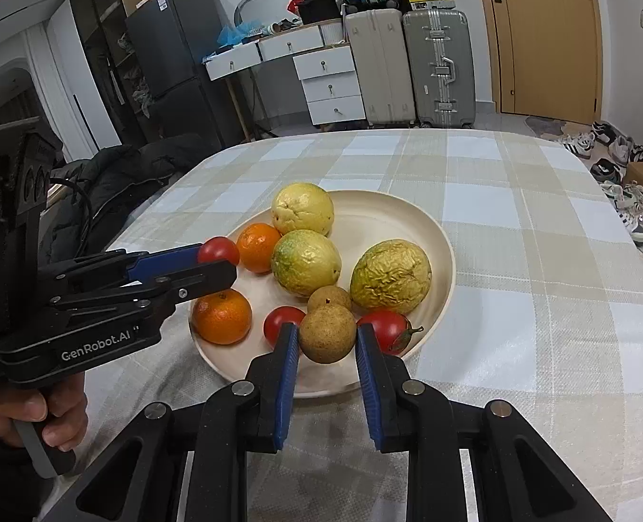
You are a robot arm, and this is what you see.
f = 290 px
Query: Give me the range from the camera to the brown round fruit at 327,333. (Unit: cm) Number only.
Result: 11.0
Query: Does the surface at 527,399 appear closer to the camera than the surface at 399,74 in this picture? True or false?
Result: True
Query: closer one? the surface at 173,83 / the surface at 482,232
Result: surface at 482,232
Query: Depth reading at the surface at 502,397, in cm? Number only.
Result: 12.7
Query: So how far is the surface at 399,74 from the brown round fruit at 327,333, in cm? Number only.
Result: 165.3
Query: Checking: how far is the surface at 527,469 from my camera right now, in cm? Number only.
Result: 4.4
Query: Distance, the surface at 527,469 to the surface at 483,279, in cm? Number only.
Result: 16.6
